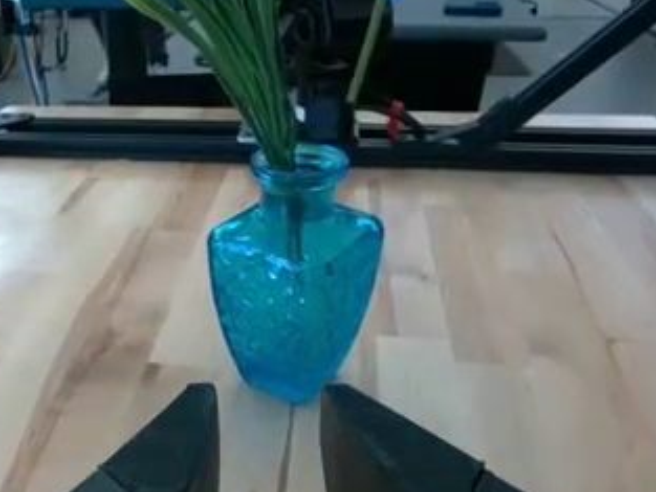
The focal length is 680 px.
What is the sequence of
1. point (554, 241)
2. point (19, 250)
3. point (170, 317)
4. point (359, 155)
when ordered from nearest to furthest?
point (170, 317), point (19, 250), point (554, 241), point (359, 155)

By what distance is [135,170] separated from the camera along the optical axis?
63.9 cm

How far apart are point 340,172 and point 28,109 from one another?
23.15 inches

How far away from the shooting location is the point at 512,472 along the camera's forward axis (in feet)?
1.078

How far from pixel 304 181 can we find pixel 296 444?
5.07 inches

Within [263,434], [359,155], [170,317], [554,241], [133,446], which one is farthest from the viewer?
[359,155]

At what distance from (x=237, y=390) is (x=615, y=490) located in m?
0.185

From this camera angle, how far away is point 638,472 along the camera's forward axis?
1.098 ft

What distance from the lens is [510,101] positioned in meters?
0.648

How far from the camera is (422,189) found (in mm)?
618

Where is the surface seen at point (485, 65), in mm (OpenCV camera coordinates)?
(204, -241, 981)

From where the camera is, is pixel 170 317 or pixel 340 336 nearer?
pixel 340 336

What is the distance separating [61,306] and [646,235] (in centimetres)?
43.5

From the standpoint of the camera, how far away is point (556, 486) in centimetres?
32.3

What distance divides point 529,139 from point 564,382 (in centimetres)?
35.4

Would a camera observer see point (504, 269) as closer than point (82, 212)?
Yes

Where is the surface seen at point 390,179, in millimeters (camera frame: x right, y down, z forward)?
(53, -60, 640)

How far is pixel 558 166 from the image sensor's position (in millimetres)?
664

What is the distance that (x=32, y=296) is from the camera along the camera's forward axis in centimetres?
43.5

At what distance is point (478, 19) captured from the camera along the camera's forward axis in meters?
0.976

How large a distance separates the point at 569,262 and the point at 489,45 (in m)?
0.531

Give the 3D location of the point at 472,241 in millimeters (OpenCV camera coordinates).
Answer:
(105, -2, 537)

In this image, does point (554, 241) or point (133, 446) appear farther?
point (554, 241)
